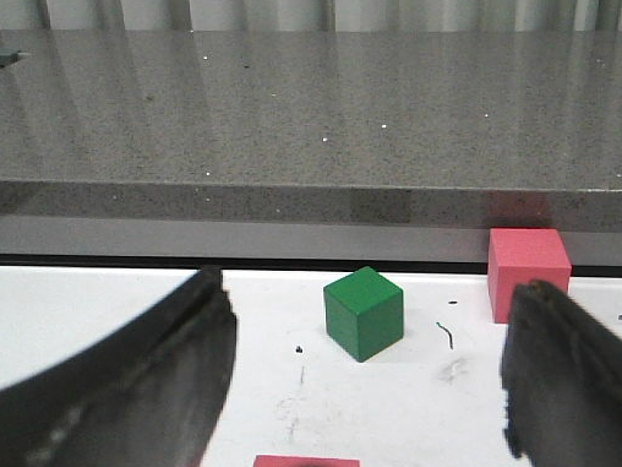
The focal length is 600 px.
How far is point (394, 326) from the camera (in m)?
0.50
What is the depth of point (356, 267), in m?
0.60
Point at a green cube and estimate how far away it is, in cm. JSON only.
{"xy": [364, 303], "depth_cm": 47.4}
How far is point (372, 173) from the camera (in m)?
0.58
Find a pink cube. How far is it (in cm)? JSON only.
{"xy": [522, 254], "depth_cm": 51.2}
